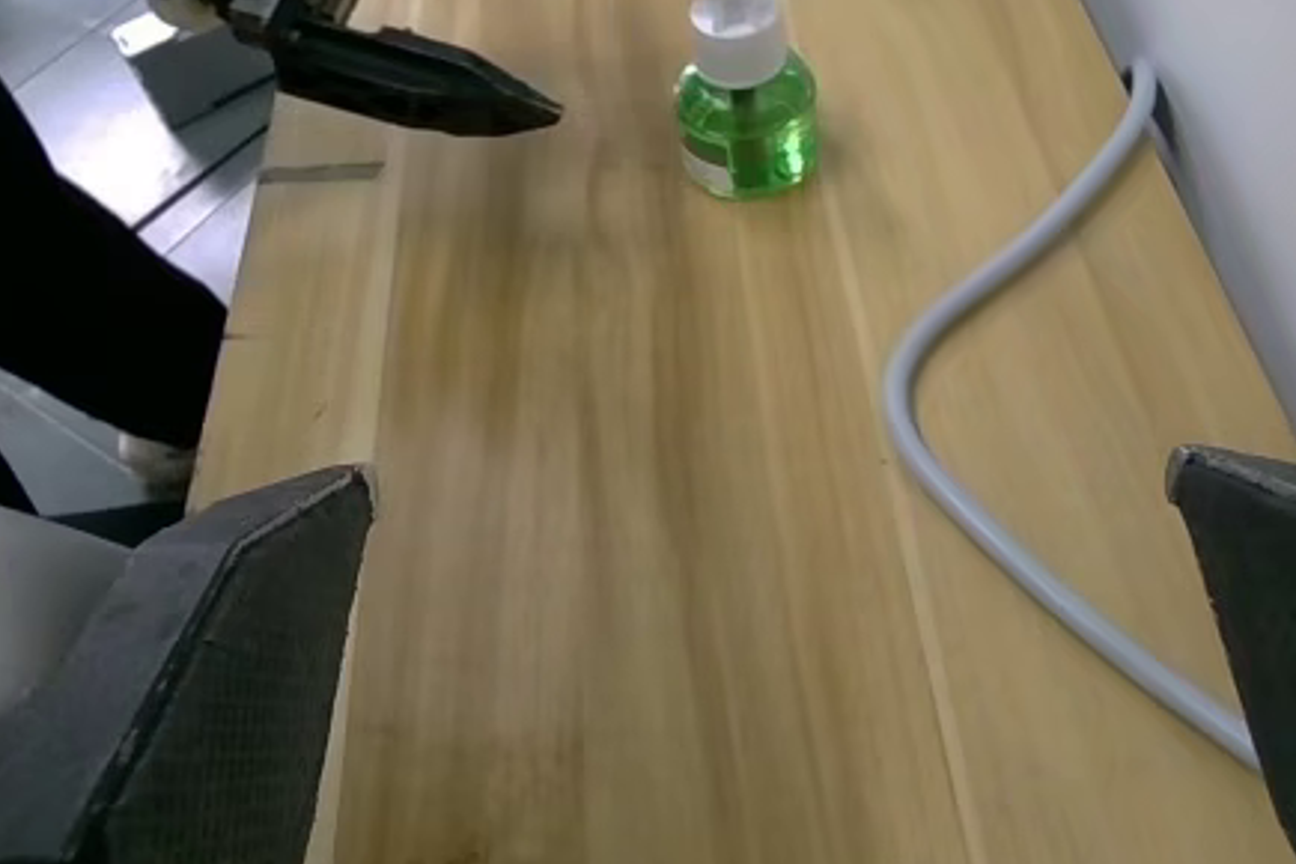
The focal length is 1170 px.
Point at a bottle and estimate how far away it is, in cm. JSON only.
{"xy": [749, 93], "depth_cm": 33.5}
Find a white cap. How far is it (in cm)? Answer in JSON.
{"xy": [734, 16], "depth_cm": 32.1}
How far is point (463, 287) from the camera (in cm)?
35.2
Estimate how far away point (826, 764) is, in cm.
25.5
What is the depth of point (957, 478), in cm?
29.2
